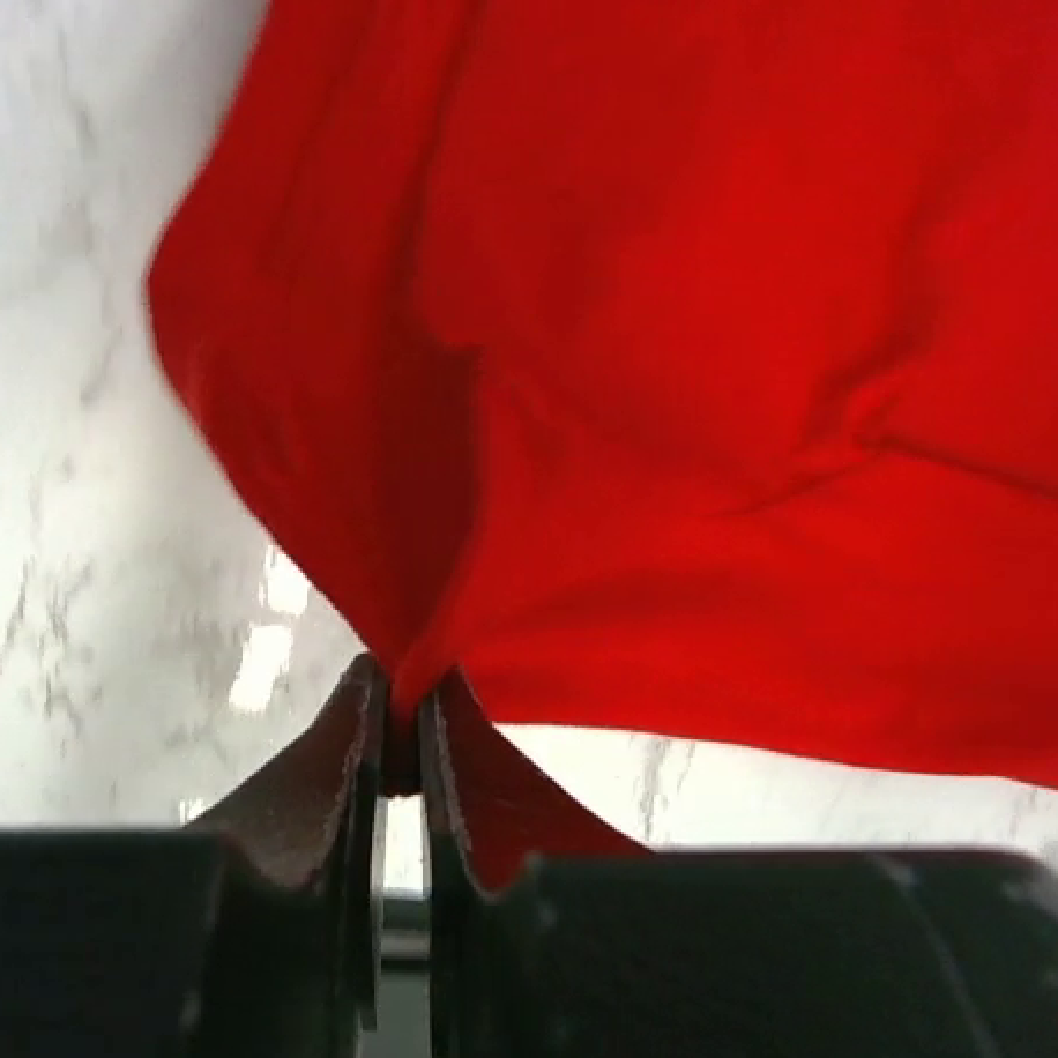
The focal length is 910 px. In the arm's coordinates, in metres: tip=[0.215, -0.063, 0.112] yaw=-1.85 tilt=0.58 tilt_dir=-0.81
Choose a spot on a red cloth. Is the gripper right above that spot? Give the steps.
Red cloth: at (701, 370)
Where the gripper would land: (289, 500)
Offset right in the picture: about 0.114 m
Offset up in the picture: about 0.028 m
Picture right, in the arm's axes = (cos(yaw), sin(yaw)) = (cos(-1.85), sin(-1.85)) = (-0.276, -0.961)
Picture up, in the arm's axes = (-sin(yaw), cos(yaw)) = (0.961, -0.276)
Move = offset right * picture right + offset up * picture up = 0.114 * (-0.276, -0.961) + 0.028 * (0.961, -0.276) = (-0.005, -0.117) m
New position = tip + move = (0.215, -0.063) + (-0.005, -0.117) = (0.210, -0.180) m
Length of the move = sqrt((-0.005)^2 + (-0.117)^2) = 0.117 m
Lined up (within 0.02 m)? 0.117 >= 0.02, so no
